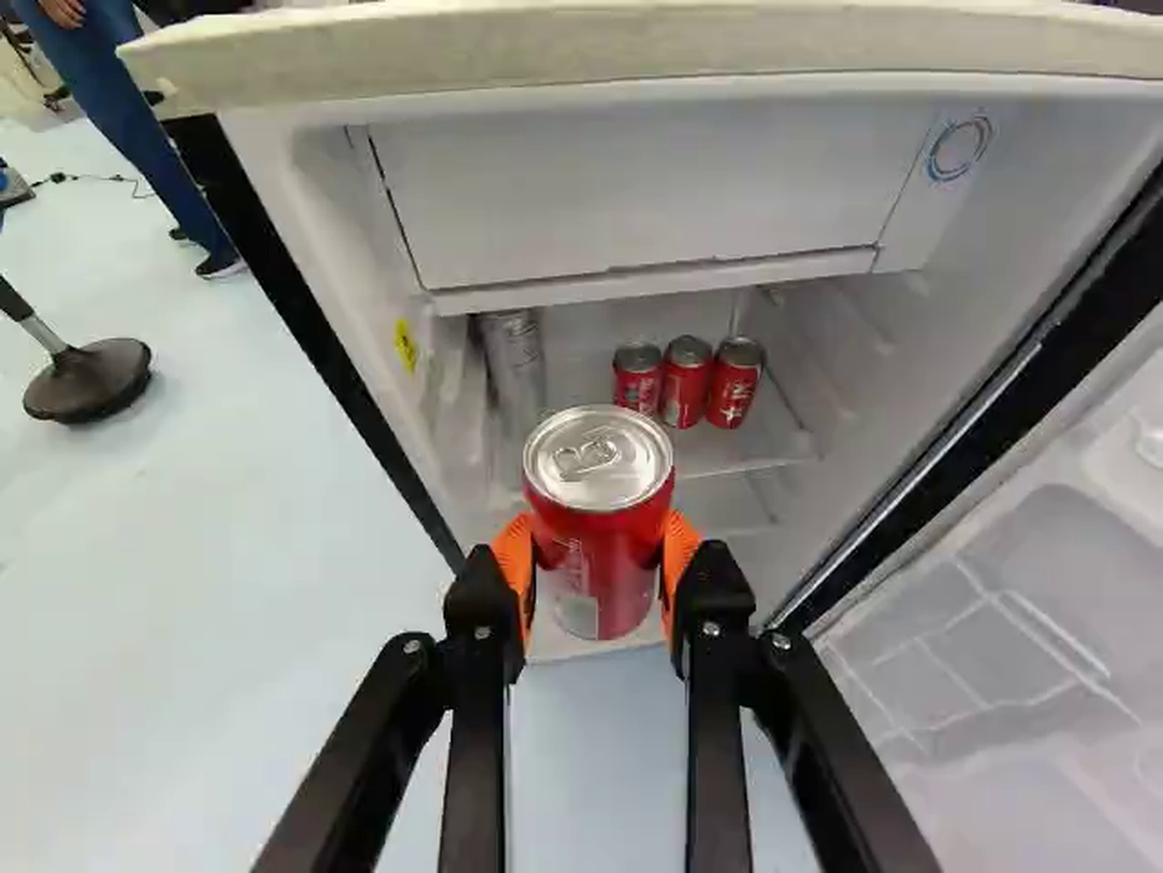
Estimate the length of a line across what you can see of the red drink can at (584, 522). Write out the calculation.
Real span ≈ 3.9 cm
Edges: (533, 522), (664, 522)
Span in pixels = 664 - 533 = 131 px
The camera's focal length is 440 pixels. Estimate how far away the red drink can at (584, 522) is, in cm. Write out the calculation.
Distance from the camera = focal length * real span / span in pixels = 440 * 3.9 / 131 = 13.1 cm
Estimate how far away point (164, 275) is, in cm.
167.3
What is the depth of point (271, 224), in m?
0.17
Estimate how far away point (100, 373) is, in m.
1.13
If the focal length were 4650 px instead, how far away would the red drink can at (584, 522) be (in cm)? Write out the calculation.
Distance from the camera = focal length * real span / span in pixels = 4650 * 3.9 / 131 = 138.4 cm
